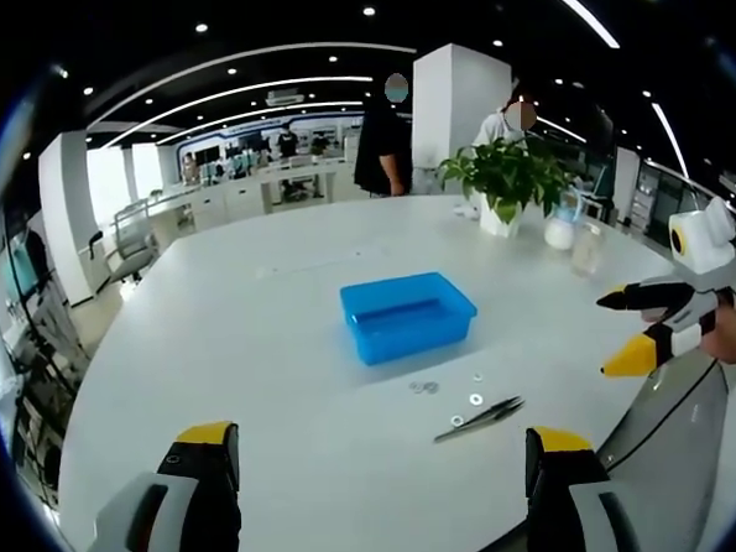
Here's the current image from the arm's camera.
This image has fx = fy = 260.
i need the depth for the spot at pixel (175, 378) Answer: About 0.296m from the camera.
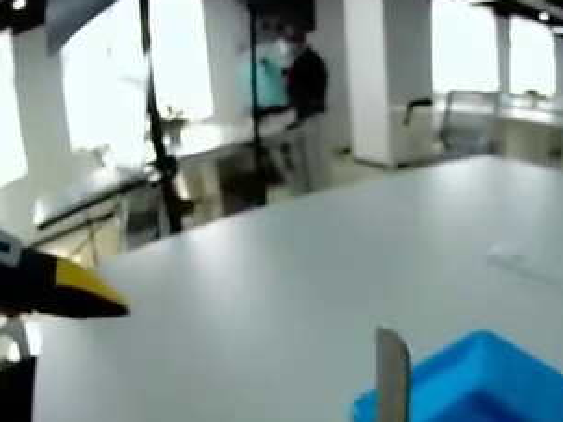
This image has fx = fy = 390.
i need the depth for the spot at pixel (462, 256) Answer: About 0.475m from the camera.
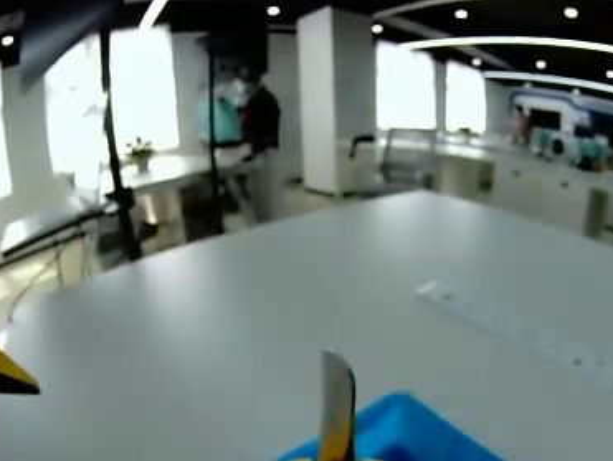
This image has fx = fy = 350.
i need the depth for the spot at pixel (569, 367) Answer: About 0.279m from the camera.
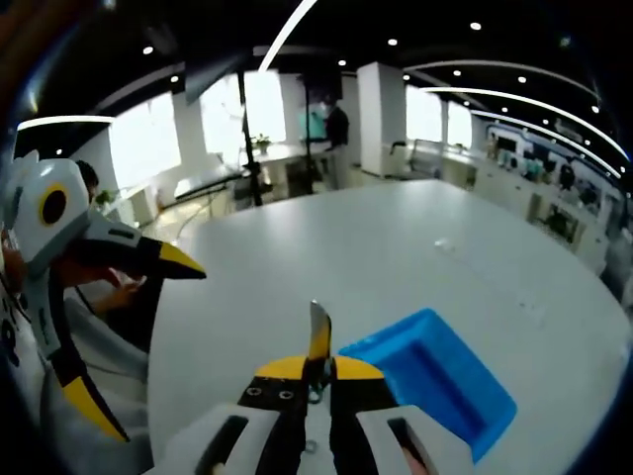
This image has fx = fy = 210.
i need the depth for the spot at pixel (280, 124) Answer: About 3.321m from the camera.
